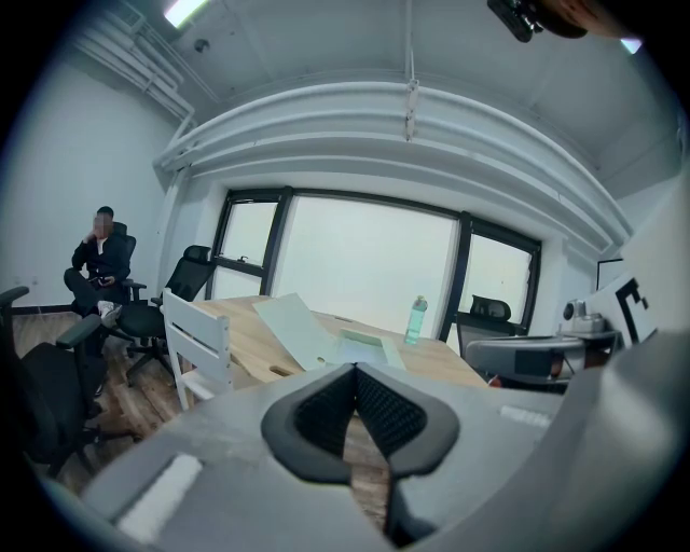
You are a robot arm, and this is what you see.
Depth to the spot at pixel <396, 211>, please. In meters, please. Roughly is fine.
1.3
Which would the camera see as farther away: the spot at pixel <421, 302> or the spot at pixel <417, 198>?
spot at pixel <417, 198>
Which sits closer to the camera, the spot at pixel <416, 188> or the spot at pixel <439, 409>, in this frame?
spot at pixel <439, 409>
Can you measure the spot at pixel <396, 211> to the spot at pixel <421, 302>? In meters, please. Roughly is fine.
0.9
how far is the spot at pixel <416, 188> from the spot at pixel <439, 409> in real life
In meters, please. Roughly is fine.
1.3
